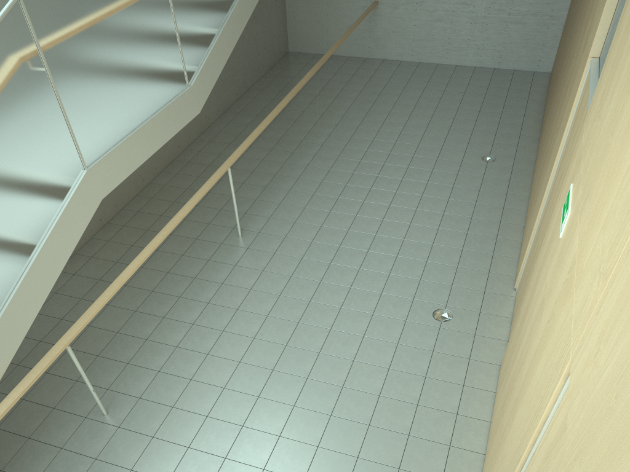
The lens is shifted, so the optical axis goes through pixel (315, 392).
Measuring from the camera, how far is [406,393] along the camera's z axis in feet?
14.4

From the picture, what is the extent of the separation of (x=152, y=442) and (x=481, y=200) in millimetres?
4745

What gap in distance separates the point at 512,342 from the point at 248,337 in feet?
7.60

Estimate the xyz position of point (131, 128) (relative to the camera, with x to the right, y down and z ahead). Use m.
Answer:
(-1.42, -2.04, 4.03)

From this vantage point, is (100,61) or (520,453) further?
(100,61)

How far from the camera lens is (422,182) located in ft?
21.6

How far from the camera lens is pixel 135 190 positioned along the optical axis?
6603 millimetres

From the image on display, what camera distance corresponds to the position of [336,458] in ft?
13.1

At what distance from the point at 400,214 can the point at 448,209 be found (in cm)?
58

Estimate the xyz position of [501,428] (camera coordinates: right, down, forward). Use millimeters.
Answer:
(1206, 232, 3388)

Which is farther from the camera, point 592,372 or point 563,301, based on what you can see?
point 563,301

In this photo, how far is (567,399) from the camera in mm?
1864

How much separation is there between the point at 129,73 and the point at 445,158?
4.45 m

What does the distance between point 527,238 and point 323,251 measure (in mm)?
2070

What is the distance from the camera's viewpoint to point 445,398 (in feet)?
14.2

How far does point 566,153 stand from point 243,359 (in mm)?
3005

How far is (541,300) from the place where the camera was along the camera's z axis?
2.97 metres

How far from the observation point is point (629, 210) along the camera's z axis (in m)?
1.53

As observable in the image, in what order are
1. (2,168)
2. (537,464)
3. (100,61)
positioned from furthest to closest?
(100,61) > (2,168) > (537,464)

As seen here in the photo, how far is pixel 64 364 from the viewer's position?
15.6 feet

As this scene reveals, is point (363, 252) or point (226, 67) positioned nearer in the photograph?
point (363, 252)

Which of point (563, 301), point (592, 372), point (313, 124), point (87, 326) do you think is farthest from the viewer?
point (313, 124)

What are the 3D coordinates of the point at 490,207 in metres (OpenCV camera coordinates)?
(2.06, -2.18, 6.16)
